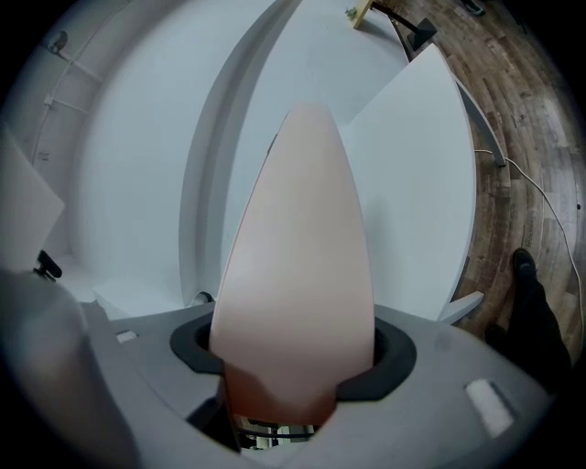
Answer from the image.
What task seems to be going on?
The gripper seems to be holding or moving a pale, flat panel near some white surfaces.

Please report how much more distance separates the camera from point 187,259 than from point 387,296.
Roughly 0.312 meters.

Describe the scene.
A gripper with black pads is around a smooth, pale pinkish panel, seen through a fisheye lens. Large white surfaces fill much of the view. On the right, a person's dark-clothed leg and shoe and a white cable are visible on a wood-look floor.

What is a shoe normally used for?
It is worn to protect and support the foot while walking.

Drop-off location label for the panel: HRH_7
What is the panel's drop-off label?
The panel's drop-off label is HRH_7.

